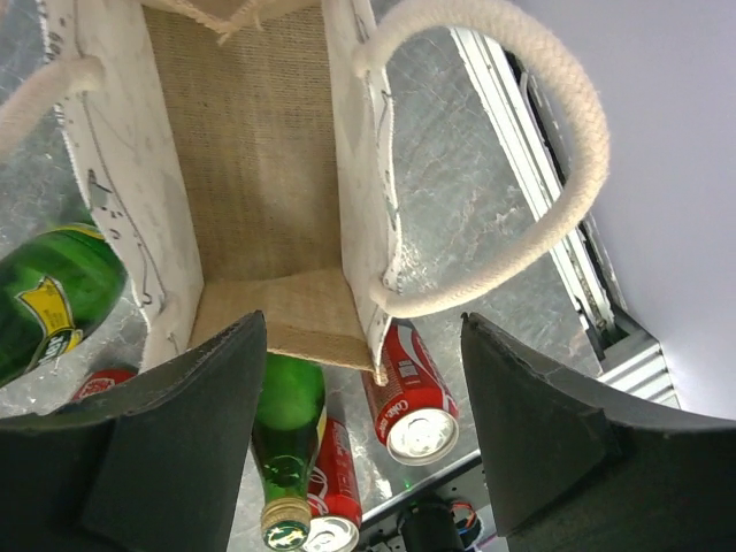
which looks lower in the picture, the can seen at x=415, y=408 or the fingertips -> the can seen at x=415, y=408
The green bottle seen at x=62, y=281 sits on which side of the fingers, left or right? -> left
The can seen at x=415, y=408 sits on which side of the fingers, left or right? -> right
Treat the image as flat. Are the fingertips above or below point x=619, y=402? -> above
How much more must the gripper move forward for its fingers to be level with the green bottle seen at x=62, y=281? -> 8.0 cm
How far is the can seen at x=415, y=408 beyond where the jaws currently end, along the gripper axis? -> 4.7 cm
